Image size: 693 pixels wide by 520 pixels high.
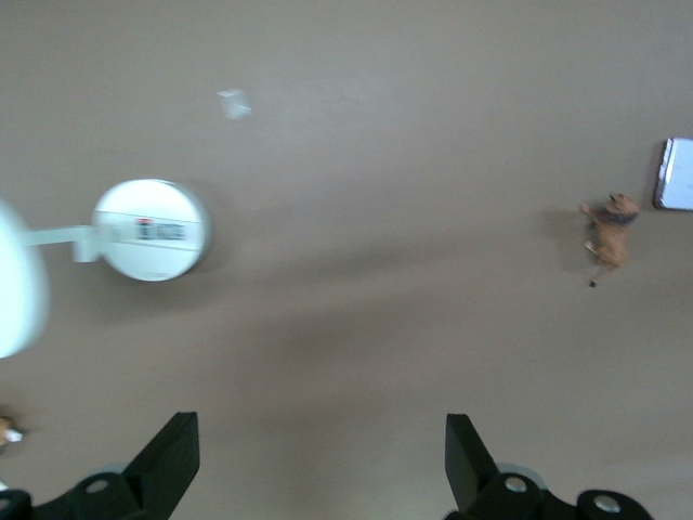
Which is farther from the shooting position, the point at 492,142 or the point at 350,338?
the point at 350,338

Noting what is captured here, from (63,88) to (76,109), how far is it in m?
0.03

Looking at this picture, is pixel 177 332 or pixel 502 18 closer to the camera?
pixel 502 18

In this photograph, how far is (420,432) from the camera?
59.4 cm

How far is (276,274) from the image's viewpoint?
1.747 ft

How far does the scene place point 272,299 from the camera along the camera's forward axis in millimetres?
539

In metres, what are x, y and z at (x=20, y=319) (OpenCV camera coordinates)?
(-0.212, 0.035, 0.267)

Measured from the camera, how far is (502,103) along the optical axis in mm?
504

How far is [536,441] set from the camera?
60.8 centimetres

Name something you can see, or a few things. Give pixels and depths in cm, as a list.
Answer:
- phone (677, 174): 52.7 cm
- lion statue (609, 236): 53.9 cm

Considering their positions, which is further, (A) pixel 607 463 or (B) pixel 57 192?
(A) pixel 607 463

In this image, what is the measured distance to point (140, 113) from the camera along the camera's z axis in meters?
0.48

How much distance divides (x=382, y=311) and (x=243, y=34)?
370mm

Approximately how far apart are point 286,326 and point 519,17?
0.47 meters

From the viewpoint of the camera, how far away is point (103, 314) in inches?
20.89

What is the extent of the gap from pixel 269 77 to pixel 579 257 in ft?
1.49

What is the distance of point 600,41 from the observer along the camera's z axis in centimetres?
49.5

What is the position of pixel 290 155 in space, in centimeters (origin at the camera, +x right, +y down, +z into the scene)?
(-7.1, -13.1, 50.3)
